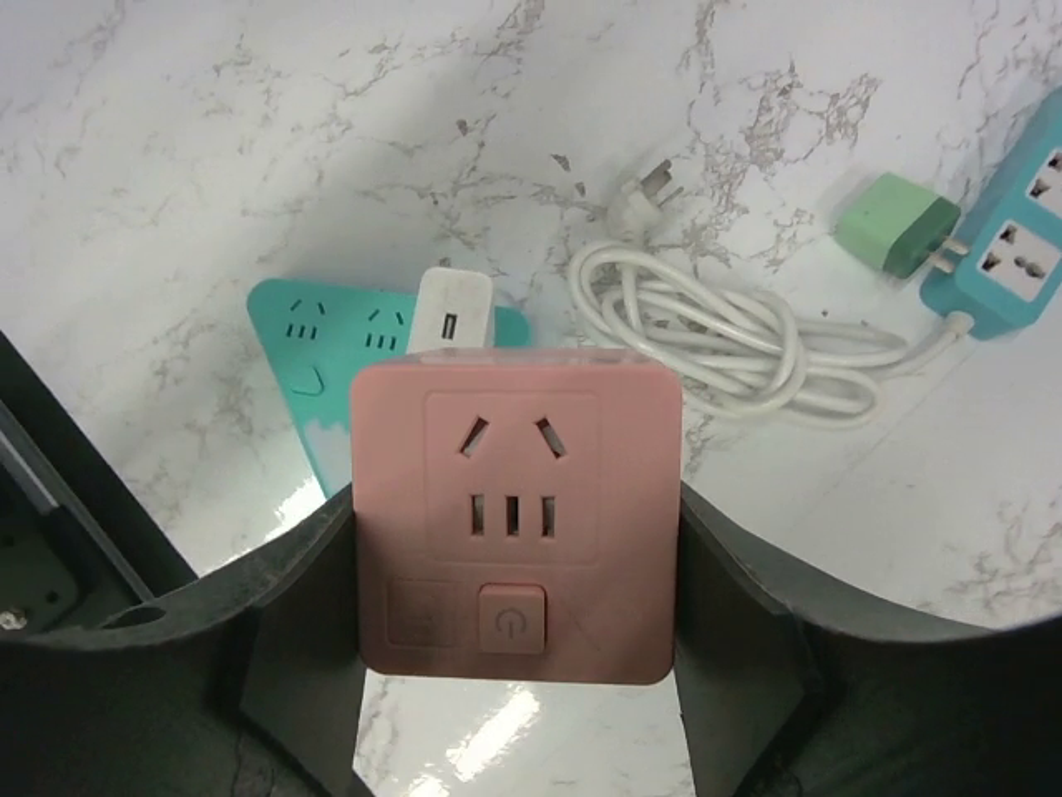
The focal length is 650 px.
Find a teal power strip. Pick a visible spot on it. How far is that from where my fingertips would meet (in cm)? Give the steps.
Where the fingertips would meet: pixel (519, 491), depth ≈ 14.9 cm
Teal power strip: pixel (319, 331), depth ≈ 33.3 cm
Ahead = object depth - fingertip depth = 33.3 - 14.9 = 18.4 cm
Right of the fingertips ≈ -10.5 cm
Down from the fingertips ≈ -5.6 cm
Distance = √(ahead² + right² + down²) = √(18.4² + (-10.5)² + (-5.6)²) = 21.9 cm
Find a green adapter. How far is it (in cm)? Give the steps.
Position in the image: (898, 224)
Edge pixels: (853, 204), (941, 248)
Size in pixels = √((941 - 853)² + (248 - 204)²) = 98 px
Physical size ≈ 5.0 cm
Distance = focal length · physical size / size in pixels = 650 · 5.0 / 98 = 33.2 cm
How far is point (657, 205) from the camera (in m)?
0.358
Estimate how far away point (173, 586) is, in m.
0.357
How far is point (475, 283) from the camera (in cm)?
28.1
